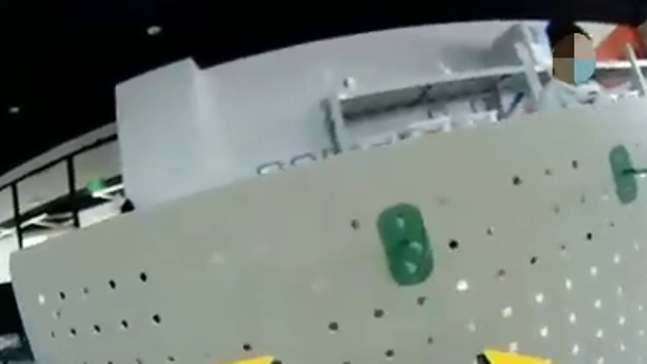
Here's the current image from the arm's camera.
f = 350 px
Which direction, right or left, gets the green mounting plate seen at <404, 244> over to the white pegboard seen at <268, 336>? left
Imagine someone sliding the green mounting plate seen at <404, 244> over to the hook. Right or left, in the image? right
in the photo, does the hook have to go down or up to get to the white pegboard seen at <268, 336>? down
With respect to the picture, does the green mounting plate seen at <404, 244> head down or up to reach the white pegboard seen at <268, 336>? down
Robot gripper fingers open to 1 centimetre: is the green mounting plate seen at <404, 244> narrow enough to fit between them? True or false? false
